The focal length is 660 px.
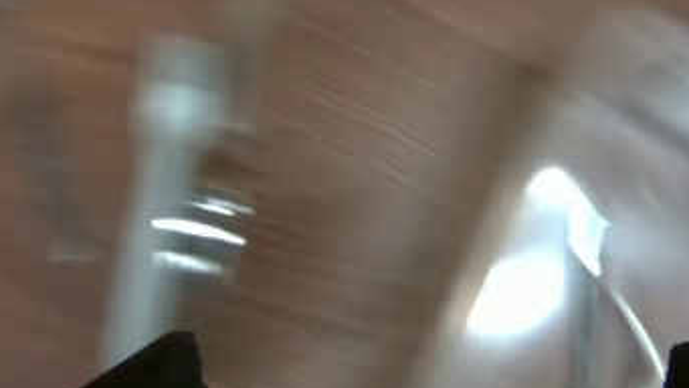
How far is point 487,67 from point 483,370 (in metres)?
0.157

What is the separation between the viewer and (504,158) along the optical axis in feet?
1.109

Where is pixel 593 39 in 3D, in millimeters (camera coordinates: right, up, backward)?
(136, 84, -340)

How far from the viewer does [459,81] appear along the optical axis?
337mm

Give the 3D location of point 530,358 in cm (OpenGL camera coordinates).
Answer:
(9.6, -8.5, -33.7)

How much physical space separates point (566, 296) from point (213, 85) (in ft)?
0.690

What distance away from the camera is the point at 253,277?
1.095 ft

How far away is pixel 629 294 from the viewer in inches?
13.33

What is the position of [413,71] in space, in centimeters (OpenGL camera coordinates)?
(3.6, 6.4, -33.7)

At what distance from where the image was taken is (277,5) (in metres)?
0.335

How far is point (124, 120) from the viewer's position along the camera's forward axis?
33.3 cm

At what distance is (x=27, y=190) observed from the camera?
33.1 centimetres

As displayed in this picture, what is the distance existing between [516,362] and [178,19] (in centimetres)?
24.3

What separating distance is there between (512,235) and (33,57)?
0.824ft

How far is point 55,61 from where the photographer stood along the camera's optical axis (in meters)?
0.332

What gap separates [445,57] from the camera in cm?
33.7

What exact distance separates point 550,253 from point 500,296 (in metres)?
0.035

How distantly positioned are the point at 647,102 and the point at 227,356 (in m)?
0.253
